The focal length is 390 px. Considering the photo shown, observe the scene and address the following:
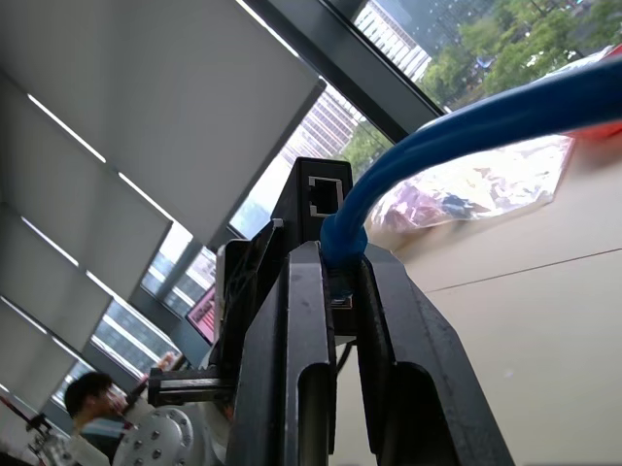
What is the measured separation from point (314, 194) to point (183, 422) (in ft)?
0.56

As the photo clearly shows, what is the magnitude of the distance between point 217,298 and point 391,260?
15.0 cm

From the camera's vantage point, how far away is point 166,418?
0.23 metres

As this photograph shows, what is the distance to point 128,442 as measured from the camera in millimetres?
224

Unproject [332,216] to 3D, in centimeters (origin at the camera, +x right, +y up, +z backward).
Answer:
(0.6, 0.3, -8.5)

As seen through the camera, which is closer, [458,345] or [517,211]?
[458,345]

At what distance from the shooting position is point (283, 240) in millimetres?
146

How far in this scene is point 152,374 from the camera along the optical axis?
16.1cm

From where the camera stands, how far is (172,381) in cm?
15.9

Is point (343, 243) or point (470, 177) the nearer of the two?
point (343, 243)

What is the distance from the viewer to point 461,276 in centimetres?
43.0

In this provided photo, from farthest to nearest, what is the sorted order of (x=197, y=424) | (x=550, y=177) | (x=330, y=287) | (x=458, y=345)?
(x=550, y=177) → (x=197, y=424) → (x=330, y=287) → (x=458, y=345)

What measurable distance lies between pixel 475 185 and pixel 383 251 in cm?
46.7

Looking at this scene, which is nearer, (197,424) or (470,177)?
(197,424)

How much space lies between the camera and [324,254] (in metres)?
0.09

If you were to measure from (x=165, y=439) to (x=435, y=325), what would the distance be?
8.35 inches

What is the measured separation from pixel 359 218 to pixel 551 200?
1.370 ft

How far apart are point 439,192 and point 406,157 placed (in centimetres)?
50.1

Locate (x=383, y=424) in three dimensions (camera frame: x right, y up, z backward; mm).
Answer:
(13, -33, -65)

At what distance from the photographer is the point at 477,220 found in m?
0.49

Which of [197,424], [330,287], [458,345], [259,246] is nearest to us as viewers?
[458,345]

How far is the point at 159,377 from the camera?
0.16m

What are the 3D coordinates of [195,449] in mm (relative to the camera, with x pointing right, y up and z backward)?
(-63, -124, -217)
